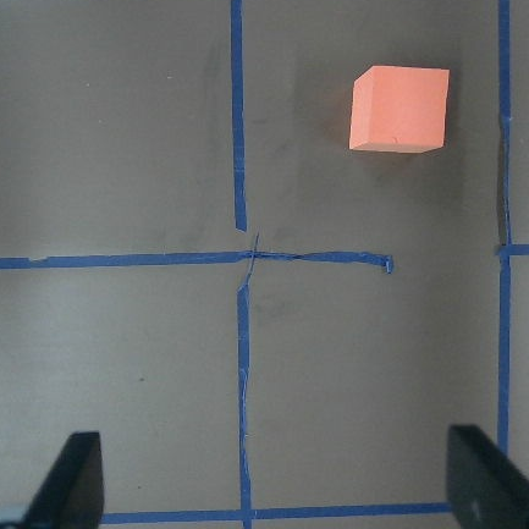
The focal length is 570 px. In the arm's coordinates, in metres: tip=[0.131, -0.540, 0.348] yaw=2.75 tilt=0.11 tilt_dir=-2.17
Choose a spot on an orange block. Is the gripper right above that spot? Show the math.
Orange block: pixel (398, 113)
Going straight down, the gripper lands at: (236, 304)
Error right in the image ≈ 0.126 m
Error up in the image ≈ 0.154 m
Image right, in the arm's axes = (cos(yaw), sin(yaw)) = (cos(2.75), sin(2.75)) = (-0.924, 0.382)
Image up, in the arm's axes = (-sin(yaw), cos(yaw)) = (-0.382, -0.924)
Move = error right × image right + error up × image up = 0.126 × (-0.924, 0.382) + 0.154 × (-0.382, -0.924) = (-0.175, -0.094) m
Goal = tip + move = (0.131, -0.540) + (-0.175, -0.094) = (-0.044, -0.634) m
Distance to move = √((-0.175)² + (-0.094)²) = 0.199 m
Lined up (within 0.02 m)? 0.199 ≥ 0.02, so no
